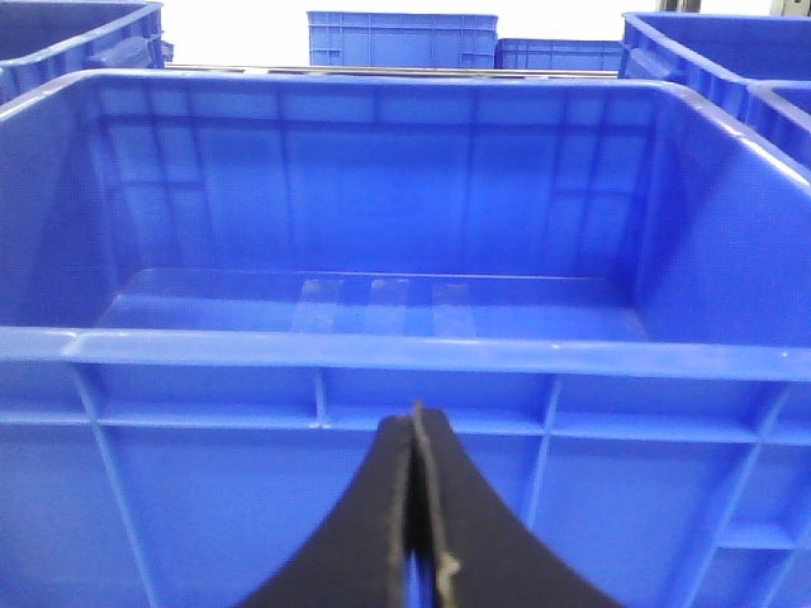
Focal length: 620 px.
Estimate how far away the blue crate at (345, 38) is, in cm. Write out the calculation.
Actual size: about 42.0 cm
Edges: (309, 38), (495, 41)
Apparent size = sqrt((495 - 309)^2 + (41 - 38)^2) = 186 px
Depth = focal length * actual size / apparent size = 620 * 42.0 / 186 = 140.0 cm
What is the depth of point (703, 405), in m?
0.184
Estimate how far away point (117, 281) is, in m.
0.483
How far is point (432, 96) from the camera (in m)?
0.439
